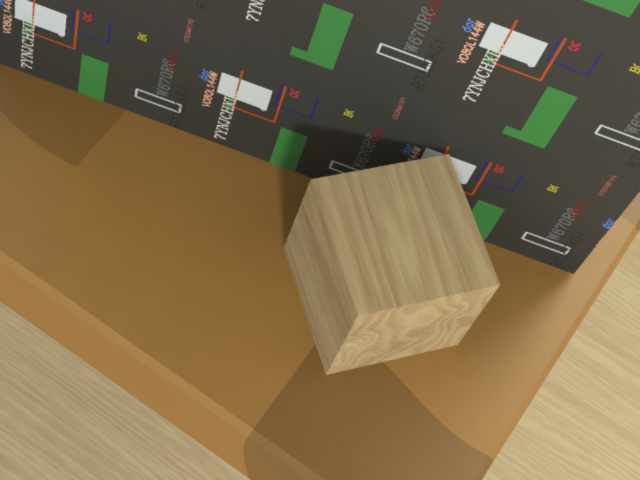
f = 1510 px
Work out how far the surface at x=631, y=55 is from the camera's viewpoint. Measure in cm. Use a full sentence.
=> Relative to the camera, the surface at x=631, y=55 sits at a depth of 35.9 cm.
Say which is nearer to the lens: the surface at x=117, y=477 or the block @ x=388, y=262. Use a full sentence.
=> From the camera's viewpoint, the closer of the surface at x=117, y=477 and the block @ x=388, y=262 is the block @ x=388, y=262.
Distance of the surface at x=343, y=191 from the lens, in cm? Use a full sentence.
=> Seen from the camera, the surface at x=343, y=191 lies at a depth of 39.9 cm.
